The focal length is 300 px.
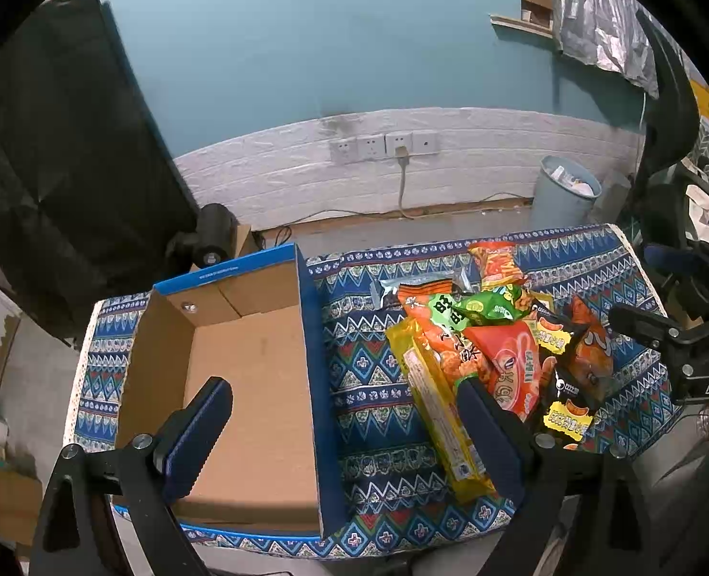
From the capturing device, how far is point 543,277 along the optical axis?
16.20 inches

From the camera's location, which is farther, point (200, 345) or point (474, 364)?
point (200, 345)

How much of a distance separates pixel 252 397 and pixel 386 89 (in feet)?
2.650

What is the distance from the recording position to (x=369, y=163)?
0.880 m

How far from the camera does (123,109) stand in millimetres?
486

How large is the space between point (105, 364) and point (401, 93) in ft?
3.178

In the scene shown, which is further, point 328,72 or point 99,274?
point 328,72

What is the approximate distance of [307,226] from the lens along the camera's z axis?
3.463ft

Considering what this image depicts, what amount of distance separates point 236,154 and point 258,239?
0.351m

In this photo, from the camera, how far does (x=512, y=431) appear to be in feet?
0.231

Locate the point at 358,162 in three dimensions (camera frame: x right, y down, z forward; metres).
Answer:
(0.016, -0.397, 0.874)

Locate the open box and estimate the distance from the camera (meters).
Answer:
(249, 395), 0.351 meters

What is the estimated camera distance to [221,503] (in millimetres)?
252

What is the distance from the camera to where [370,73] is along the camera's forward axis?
64.4 cm

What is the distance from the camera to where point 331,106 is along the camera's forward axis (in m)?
0.718

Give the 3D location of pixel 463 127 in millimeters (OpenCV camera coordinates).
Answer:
(347, -506, 783)

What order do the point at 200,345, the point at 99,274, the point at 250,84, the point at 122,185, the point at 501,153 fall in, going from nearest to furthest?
1. the point at 200,345
2. the point at 99,274
3. the point at 122,185
4. the point at 250,84
5. the point at 501,153

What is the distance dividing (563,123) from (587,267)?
2.348 feet
